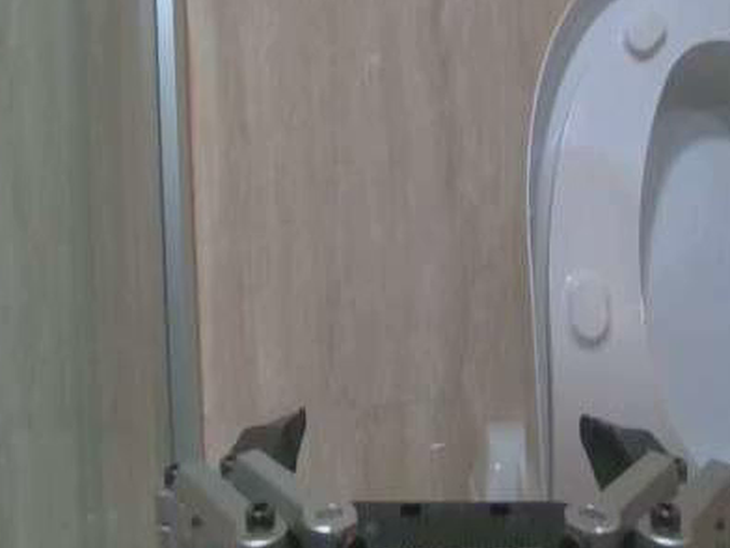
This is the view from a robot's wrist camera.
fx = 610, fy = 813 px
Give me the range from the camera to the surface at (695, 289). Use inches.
21.5 inches
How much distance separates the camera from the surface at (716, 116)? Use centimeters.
56.1 centimeters
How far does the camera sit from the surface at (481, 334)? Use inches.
31.2 inches
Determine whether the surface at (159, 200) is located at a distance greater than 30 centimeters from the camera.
yes
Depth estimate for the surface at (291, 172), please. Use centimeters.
81.2 centimeters
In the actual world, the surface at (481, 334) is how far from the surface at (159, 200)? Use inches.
16.7 inches
